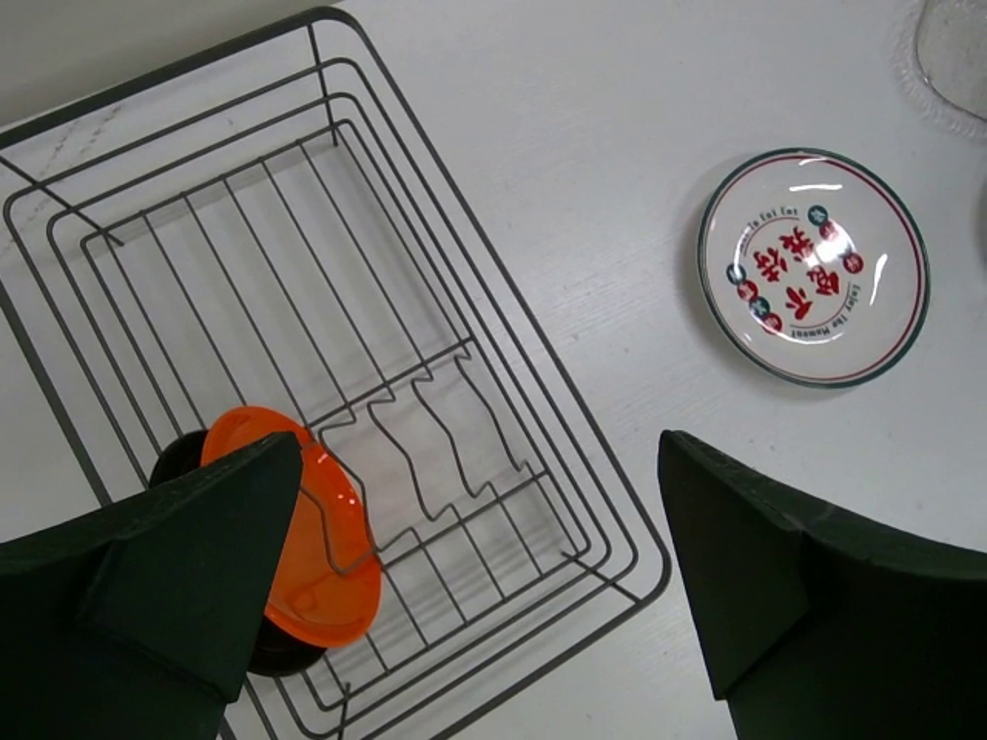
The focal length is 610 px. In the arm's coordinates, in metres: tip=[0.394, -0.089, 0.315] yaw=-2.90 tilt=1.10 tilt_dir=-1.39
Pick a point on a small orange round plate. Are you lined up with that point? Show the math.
Small orange round plate: pixel (301, 540)
Going straight down, the gripper lands at: (449, 483)
Gap right in the image ≈ -0.084 m
Gap up in the image ≈ -0.034 m
Image right, in the arm's axes = (cos(yaw), sin(yaw)) = (cos(-2.90), sin(-2.90)) = (-0.971, -0.239)
Image up, in the arm's axes = (-sin(yaw), cos(yaw)) = (0.239, -0.971)
Move = gap right × image right + gap up × image up = -0.084 × (-0.971, -0.239) + (-0.034) × (0.239, -0.971) = (0.073, 0.053) m
Target = tip + move = (0.394, -0.089) + (0.073, 0.053) = (0.467, -0.036) m
Distance to move = √(0.073² + 0.053²) = 0.090 m
Lined up (within 0.02 m)? 0.090 ≥ 0.02, so no
